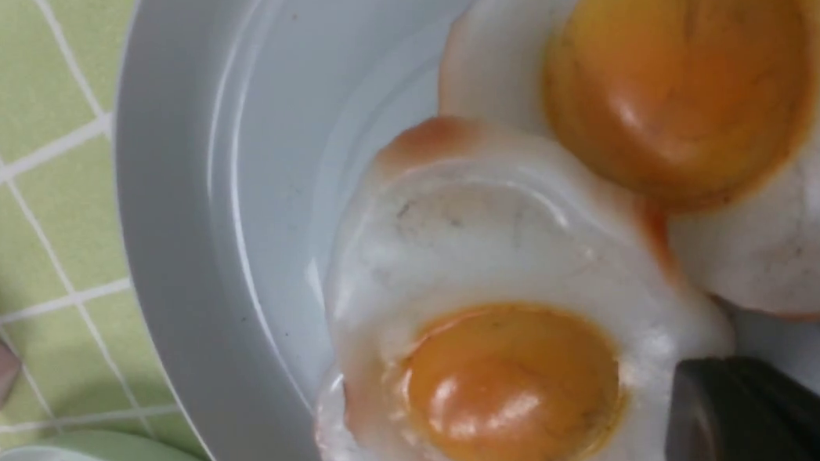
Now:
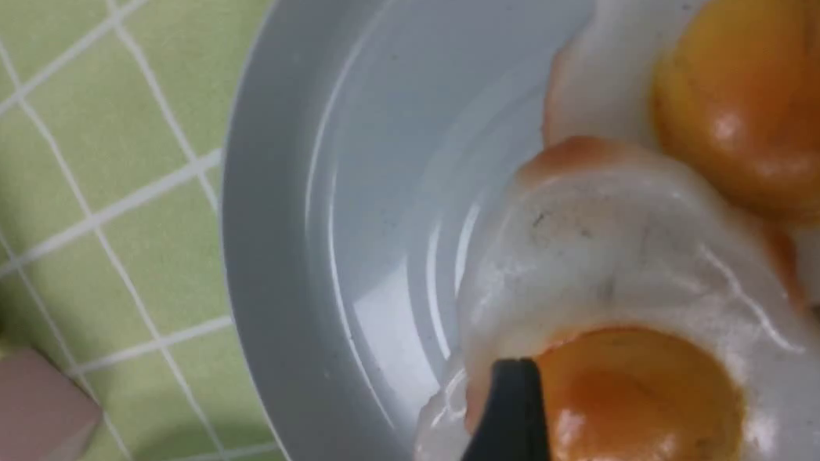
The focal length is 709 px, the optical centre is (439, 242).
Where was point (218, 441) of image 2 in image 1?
[133, 398]
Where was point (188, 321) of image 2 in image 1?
[101, 279]
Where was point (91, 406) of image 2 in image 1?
[9, 357]
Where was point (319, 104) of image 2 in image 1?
[219, 64]
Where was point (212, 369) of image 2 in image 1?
[127, 328]
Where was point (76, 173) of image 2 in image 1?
out of view
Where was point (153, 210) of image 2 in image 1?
[62, 164]
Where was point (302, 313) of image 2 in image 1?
[207, 278]
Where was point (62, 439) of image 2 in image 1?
out of view
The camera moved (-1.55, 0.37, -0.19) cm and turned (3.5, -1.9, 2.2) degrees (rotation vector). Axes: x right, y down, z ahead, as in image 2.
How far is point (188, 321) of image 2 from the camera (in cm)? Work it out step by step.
In image 1: (101, 279)
Lens distortion: small
With the camera's turn undone = (101, 279) rotated by (-3.5, 1.9, -2.2) degrees = (130, 334)
Parallax in x = 130 - 188 = -58 px
Pixels from centre = 130 - 439 = -309 px
Depth = (focal length · move right - pixels from centre · move ahead) / parallax = (709 · (-1.55) - (-309) · (-0.19)) / (-58) = (-1098.95 - 58.71) / (-58) = -1157.66 / (-58) = 20.0 cm
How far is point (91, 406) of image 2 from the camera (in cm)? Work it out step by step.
In image 1: (9, 357)
Lens distortion: small
With the camera's turn undone = (9, 357) rotated by (-3.5, 1.9, -2.2) degrees = (41, 415)
Parallax in x = 41 - 91 = -50 px
Pixels from centre = 41 - 439 = -398 px
Depth = (focal length · move right - pixels from centre · move ahead) / parallax = (709 · (-1.55) - (-398) · (-0.19)) / (-50) = (-1098.95 - 75.62) / (-50) = -1174.57 / (-50) = 23.5 cm
